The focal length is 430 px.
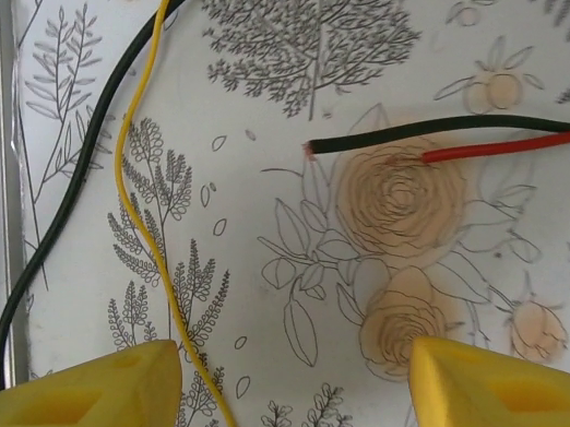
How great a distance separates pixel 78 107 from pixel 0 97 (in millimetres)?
23

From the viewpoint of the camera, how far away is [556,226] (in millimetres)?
125

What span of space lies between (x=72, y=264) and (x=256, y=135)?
0.218 ft

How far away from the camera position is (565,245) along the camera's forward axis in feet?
0.410

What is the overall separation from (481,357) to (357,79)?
8.2cm

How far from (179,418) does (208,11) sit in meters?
0.121

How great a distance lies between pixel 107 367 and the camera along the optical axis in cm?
7.9

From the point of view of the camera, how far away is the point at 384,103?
12.4 cm

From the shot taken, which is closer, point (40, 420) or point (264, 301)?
point (40, 420)

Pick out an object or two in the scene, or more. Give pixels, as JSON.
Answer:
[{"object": "yellow wire", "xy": [159, 263]}]

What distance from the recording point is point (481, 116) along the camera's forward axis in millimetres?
123

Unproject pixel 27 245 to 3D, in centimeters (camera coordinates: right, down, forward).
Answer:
(-7.7, 0.9, 12.7)

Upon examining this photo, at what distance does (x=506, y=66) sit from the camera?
123 millimetres

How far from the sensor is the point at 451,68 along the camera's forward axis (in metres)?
0.123

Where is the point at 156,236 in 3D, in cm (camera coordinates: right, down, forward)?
(-3.8, 0.7, 12.7)

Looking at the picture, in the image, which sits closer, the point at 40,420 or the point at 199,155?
the point at 40,420

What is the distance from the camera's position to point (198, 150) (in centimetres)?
12.6
